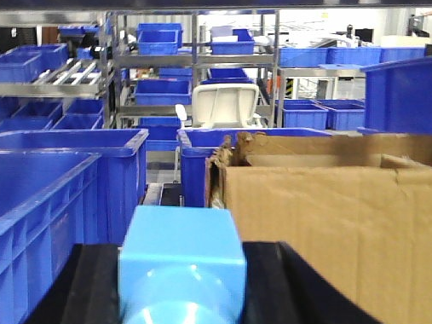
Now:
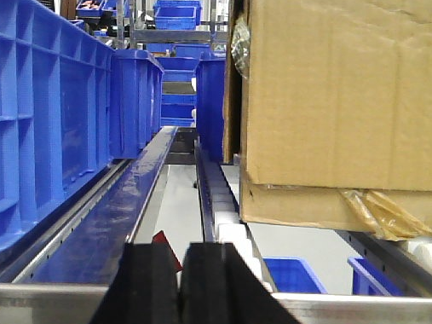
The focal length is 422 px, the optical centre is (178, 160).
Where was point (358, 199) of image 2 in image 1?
out of view
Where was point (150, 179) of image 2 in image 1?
hidden
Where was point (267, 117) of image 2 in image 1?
hidden
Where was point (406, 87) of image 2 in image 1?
[367, 265]
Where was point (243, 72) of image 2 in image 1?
hidden
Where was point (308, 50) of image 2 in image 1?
[278, 230]
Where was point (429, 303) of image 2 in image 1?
out of view
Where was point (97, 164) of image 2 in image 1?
hidden
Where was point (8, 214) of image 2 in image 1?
out of view
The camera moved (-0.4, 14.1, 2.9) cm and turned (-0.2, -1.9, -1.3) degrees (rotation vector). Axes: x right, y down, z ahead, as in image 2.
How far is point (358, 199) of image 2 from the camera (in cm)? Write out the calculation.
Same point in image 1: out of view, so can't triangulate
Depth ≈ 32.5 cm
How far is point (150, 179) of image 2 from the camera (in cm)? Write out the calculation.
Same point in image 1: hidden, so can't triangulate
Depth ≈ 40.6 cm
